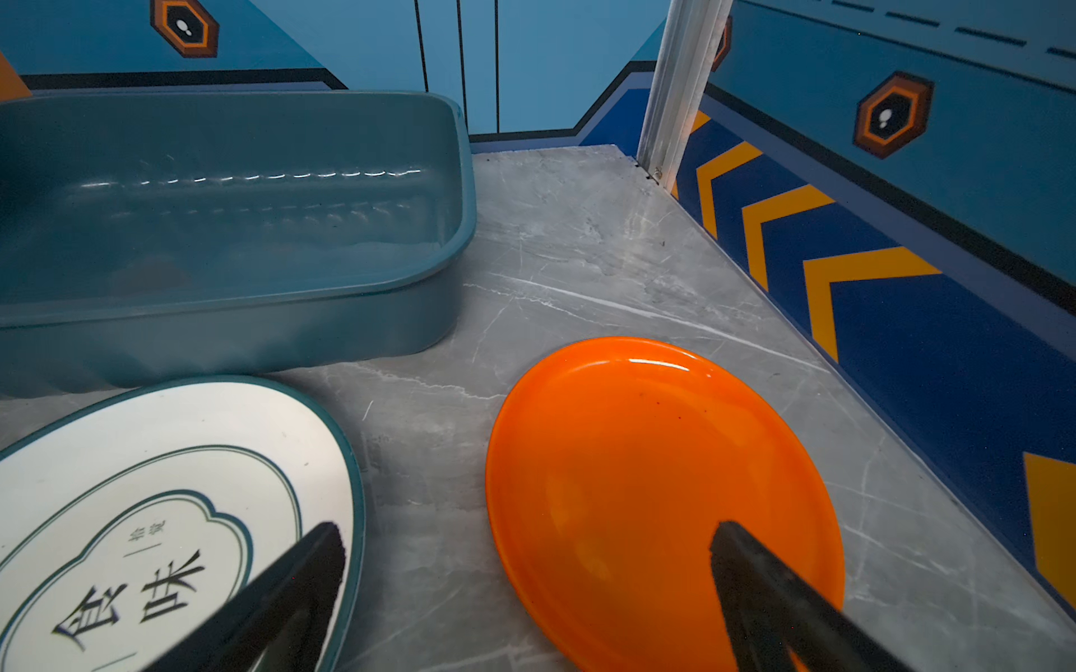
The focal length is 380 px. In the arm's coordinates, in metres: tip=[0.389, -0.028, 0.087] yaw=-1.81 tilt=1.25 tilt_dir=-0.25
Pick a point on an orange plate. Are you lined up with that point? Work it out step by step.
Orange plate: pixel (640, 449)
Spot straight below the gripper: (516, 597)
Gap right in the image: about 0.062 m
Gap up in the image: about 0.061 m
Image right, in the arm's axes = (cos(yaw), sin(yaw)) = (cos(-1.81), sin(-1.81)) = (-0.237, -0.972)
Image up, in the arm's axes = (-sin(yaw), cos(yaw)) = (0.972, -0.237)
Move = gap right * image right + gap up * image up = 0.062 * (-0.237, -0.972) + 0.061 * (0.972, -0.237) = (0.045, -0.075) m
New position = tip + move = (0.389, -0.028) + (0.045, -0.075) = (0.434, -0.103) m
Length of the move = sqrt(0.045^2 + (-0.075)^2) = 0.087 m
Lined up (within 0.02 m)? 0.087 >= 0.02, so no
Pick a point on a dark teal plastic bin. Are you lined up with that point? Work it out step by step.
Dark teal plastic bin: pixel (226, 232)
Spot straight below the gripper: (516, 597)
Gap right in the image: about -0.230 m
Gap up in the image: about 0.228 m
Image right, in the arm's axes = (cos(yaw), sin(yaw)) = (cos(-1.81), sin(-1.81)) = (-0.237, -0.972)
Image up, in the arm's axes = (-sin(yaw), cos(yaw)) = (0.972, -0.237)
Move = gap right * image right + gap up * image up = -0.230 * (-0.237, -0.972) + 0.228 * (0.972, -0.237) = (0.276, 0.170) m
New position = tip + move = (0.389, -0.028) + (0.276, 0.170) = (0.665, 0.142) m
Length of the move = sqrt(0.276^2 + 0.170^2) = 0.324 m
Lined up (within 0.02 m)? 0.324 >= 0.02, so no
